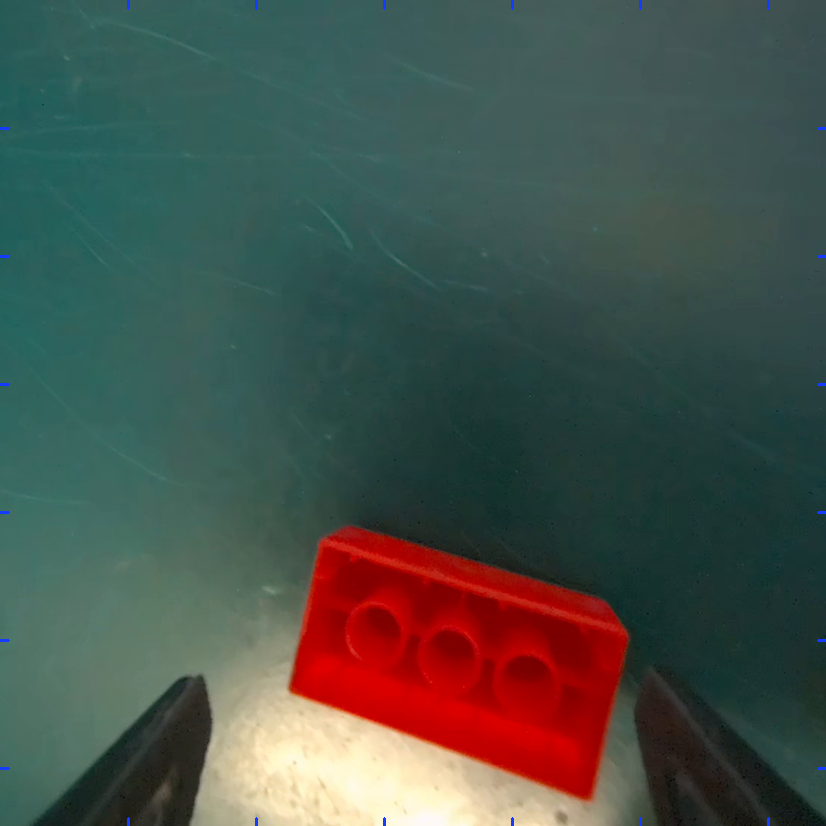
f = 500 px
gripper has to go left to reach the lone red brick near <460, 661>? No
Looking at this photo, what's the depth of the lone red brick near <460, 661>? ~103 mm
